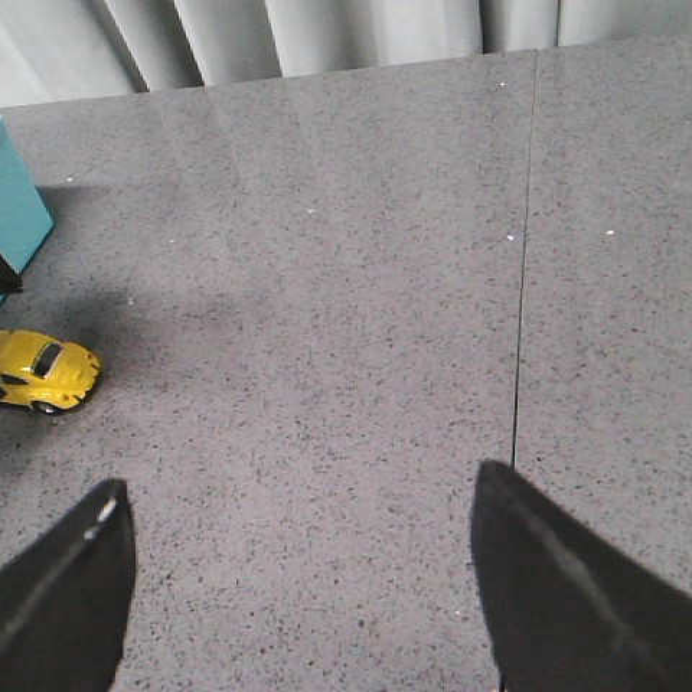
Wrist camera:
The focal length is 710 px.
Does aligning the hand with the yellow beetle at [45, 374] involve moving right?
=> no
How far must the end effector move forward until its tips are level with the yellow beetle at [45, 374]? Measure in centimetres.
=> 30
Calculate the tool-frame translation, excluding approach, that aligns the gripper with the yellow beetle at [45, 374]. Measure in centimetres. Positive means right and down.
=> (-16, 11)
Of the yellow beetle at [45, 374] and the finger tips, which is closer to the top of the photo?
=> the yellow beetle at [45, 374]
